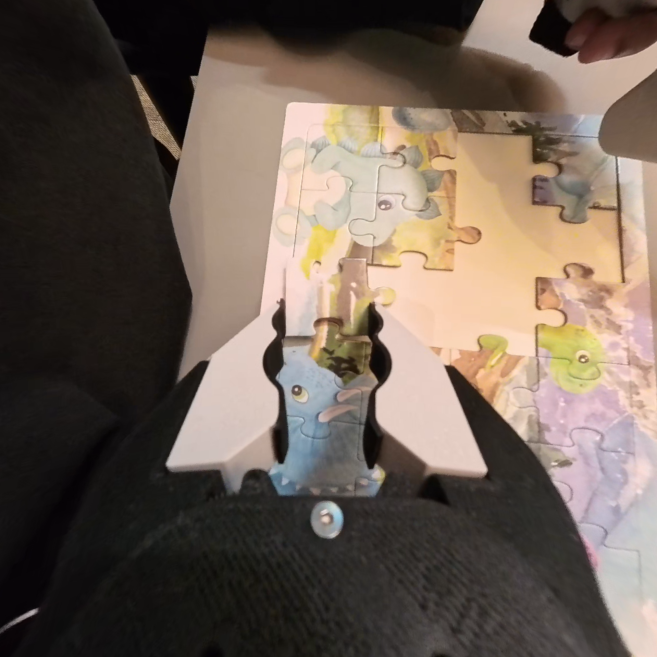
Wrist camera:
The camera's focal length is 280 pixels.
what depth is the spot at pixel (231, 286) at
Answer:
Depth: 165 mm.
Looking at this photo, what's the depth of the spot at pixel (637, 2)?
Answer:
I'd estimate 121 mm.
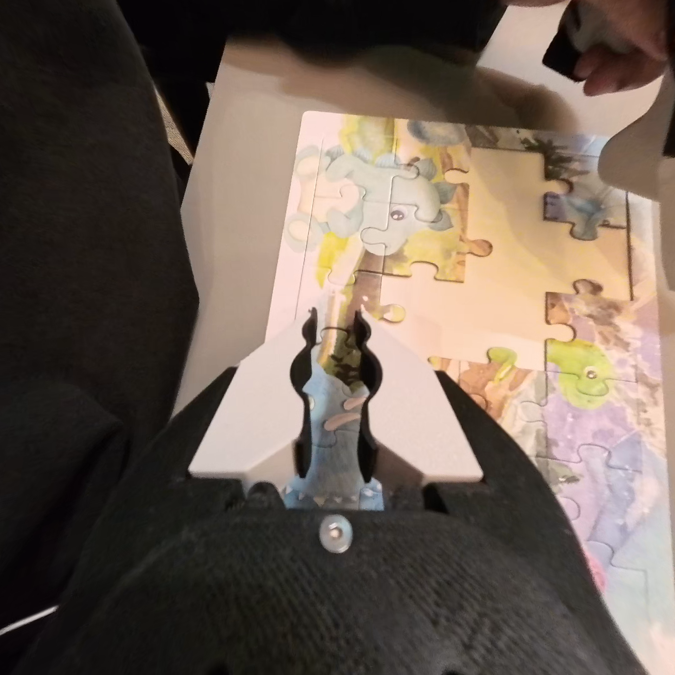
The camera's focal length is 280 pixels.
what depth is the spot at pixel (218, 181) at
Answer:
Depth: 180 mm.
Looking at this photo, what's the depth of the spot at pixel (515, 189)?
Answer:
I'd estimate 174 mm.
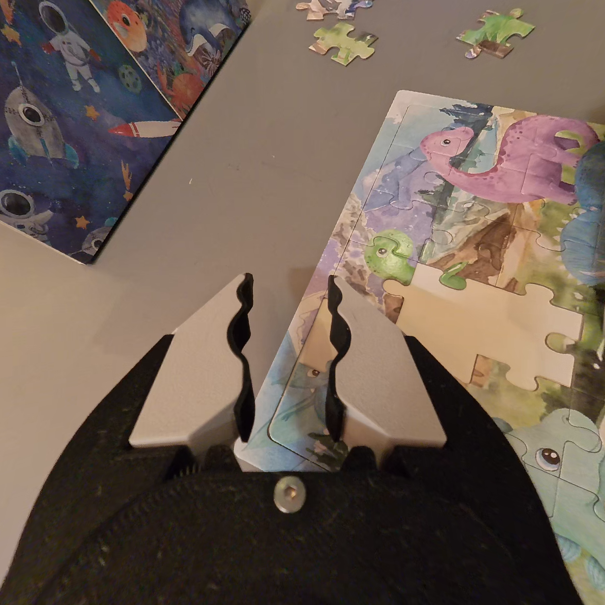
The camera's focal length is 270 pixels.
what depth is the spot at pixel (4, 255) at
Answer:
Depth: 212 mm.
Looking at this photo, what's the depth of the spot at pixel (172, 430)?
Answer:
I'd estimate 63 mm.
